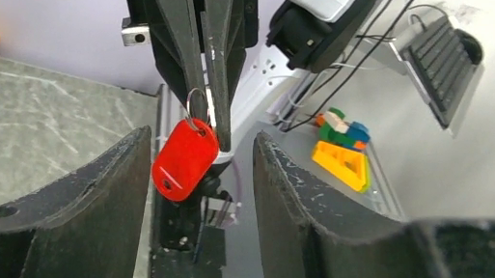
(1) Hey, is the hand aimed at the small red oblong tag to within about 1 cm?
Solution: No.
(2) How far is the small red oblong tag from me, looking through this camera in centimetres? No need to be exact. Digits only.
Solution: 18
